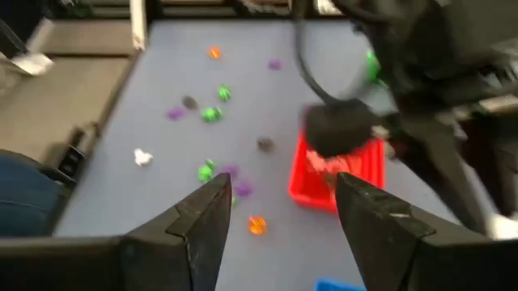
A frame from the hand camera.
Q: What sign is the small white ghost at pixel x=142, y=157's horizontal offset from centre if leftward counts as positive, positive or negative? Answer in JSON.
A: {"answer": "positive"}
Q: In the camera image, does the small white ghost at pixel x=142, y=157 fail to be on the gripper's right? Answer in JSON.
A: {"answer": "yes"}
